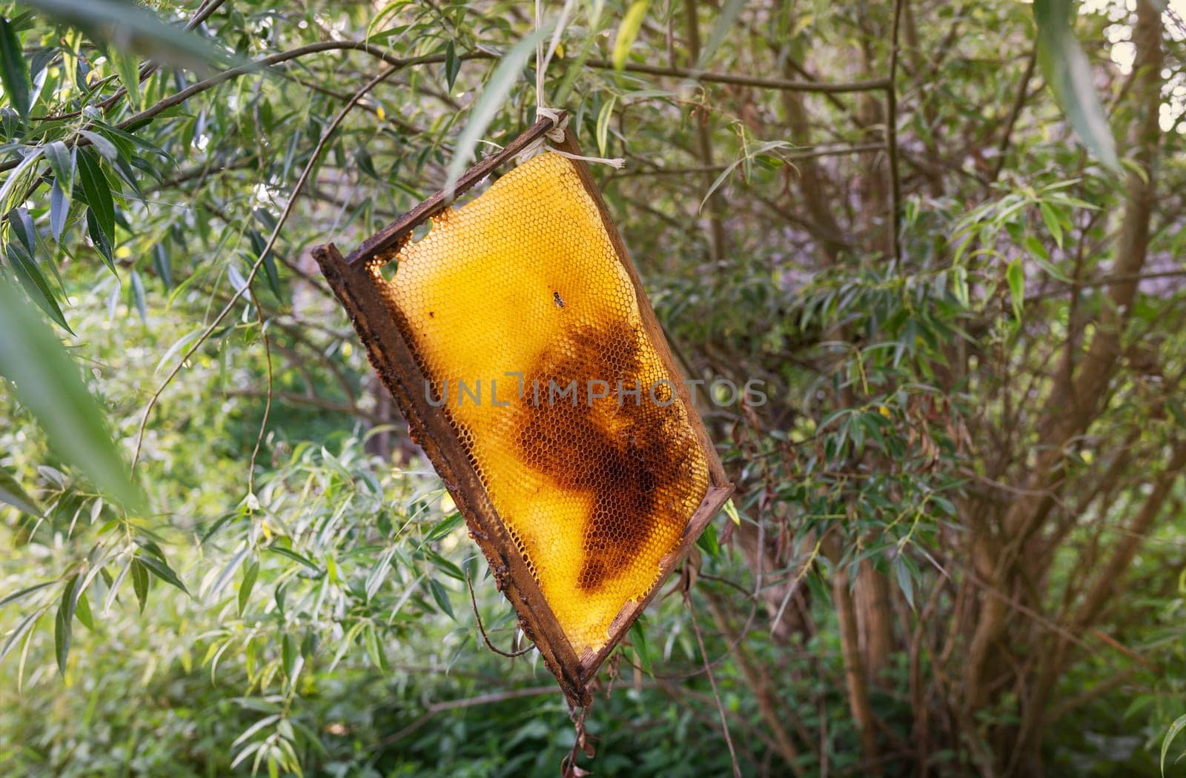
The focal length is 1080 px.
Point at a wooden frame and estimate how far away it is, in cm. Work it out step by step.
Location: (456, 456)
Endpoints: (413, 209), (588, 702)
Size in the image = √((588 - 413)² + (702 - 209)²) = 523 px
Physical size ≈ 41.0 cm
Depth = focal length · physical size / size in the image = 1080 · 41.0 / 523 = 84.7 cm
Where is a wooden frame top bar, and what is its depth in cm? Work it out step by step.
Location: (444, 197)
Endpoints: (347, 261), (562, 112)
Size in the image = √((562 - 347)² + (261 - 112)²) = 262 px
Physical size ≈ 20.0 cm
Depth = focal length · physical size / size in the image = 1080 · 20.0 / 262 = 82.4 cm
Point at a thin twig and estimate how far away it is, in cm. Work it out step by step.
Location: (264, 252)
Endpoints: (132, 465), (402, 63)
Size in the image = √((402 - 132)² + (465 - 63)²) = 484 px
Physical size ≈ 47.2 cm
Depth = focal length · physical size / size in the image = 1080 · 47.2 / 484 = 105.3 cm
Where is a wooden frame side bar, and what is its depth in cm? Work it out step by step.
Location: (452, 464)
Endpoints: (328, 243), (584, 702)
Size in the image = √((584 - 328)² + (702 - 243)²) = 526 px
Physical size ≈ 40.9 cm
Depth = focal length · physical size / size in the image = 1080 · 40.9 / 526 = 84.0 cm
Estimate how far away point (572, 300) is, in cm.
93.8
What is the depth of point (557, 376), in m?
0.923
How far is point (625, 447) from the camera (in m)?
0.964
